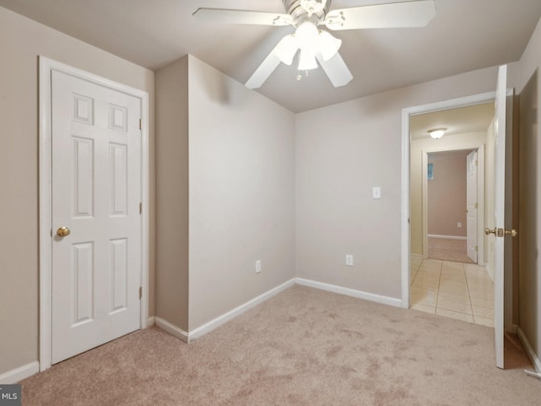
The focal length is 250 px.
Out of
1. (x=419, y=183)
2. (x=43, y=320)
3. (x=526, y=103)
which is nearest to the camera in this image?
(x=43, y=320)

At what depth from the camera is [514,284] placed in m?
2.22

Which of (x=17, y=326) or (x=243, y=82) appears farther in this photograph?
(x=243, y=82)

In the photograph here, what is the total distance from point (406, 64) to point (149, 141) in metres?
2.28

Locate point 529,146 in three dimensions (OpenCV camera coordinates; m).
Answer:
(1.87, -0.41, 1.94)

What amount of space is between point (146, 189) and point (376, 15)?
2.00 metres

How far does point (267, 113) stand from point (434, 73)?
159 cm

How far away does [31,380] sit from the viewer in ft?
4.91

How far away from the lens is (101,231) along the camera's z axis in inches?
74.6

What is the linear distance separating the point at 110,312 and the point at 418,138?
5.30m

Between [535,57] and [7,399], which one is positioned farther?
[535,57]

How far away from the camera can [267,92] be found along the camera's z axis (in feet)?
8.89

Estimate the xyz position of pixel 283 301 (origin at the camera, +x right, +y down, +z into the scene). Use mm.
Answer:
(138, 1079, 2780)

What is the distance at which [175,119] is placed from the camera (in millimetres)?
2068

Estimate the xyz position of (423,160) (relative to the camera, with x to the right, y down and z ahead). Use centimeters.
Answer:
(284, -80, 488)

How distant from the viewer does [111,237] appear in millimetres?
1949

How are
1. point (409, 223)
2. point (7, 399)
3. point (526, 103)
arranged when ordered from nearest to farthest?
1. point (7, 399)
2. point (526, 103)
3. point (409, 223)

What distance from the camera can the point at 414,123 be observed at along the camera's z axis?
12.7ft

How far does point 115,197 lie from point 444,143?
5.19 m

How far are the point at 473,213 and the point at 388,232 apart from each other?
3.17m

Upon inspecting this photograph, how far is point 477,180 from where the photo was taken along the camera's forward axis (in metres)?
4.52

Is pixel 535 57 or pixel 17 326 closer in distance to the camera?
pixel 17 326

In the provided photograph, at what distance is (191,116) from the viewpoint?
2.00 meters
